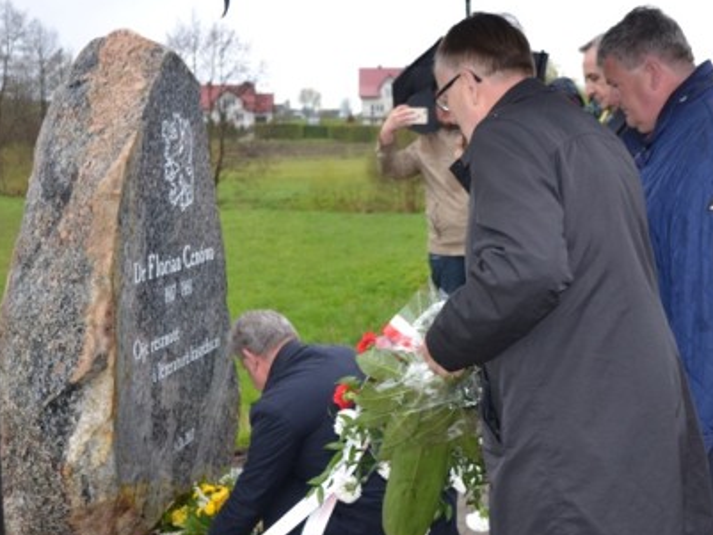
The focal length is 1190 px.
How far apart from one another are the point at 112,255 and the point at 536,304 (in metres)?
2.39

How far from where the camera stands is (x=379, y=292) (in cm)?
1343

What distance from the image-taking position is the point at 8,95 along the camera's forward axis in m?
12.7

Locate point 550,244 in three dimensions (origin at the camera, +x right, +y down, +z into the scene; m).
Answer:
(0.40, -0.05, 2.46)

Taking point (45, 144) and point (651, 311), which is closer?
point (651, 311)

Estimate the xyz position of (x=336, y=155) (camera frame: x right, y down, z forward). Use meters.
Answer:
(-0.37, -2.11, 22.40)

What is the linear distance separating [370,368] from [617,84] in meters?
1.12

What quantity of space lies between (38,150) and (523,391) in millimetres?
2915

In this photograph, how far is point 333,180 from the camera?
77.1 feet

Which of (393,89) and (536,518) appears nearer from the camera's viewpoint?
(536,518)

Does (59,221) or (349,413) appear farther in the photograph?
(59,221)

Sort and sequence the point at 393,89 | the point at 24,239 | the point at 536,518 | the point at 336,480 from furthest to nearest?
the point at 393,89 → the point at 24,239 → the point at 336,480 → the point at 536,518

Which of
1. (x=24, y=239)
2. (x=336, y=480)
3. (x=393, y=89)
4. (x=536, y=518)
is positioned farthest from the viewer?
(x=393, y=89)

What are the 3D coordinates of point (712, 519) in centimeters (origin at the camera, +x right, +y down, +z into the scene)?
(86, 61, 284)

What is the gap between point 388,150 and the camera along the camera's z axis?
680 cm

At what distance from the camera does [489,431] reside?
2787mm

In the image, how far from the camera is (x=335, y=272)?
15.4 m

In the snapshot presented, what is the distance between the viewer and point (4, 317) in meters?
4.67

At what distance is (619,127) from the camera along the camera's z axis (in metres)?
3.97

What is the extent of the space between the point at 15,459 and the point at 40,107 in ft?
28.1

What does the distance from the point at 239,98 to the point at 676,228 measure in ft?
61.3

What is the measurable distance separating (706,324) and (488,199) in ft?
3.15

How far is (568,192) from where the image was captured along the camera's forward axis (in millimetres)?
2559
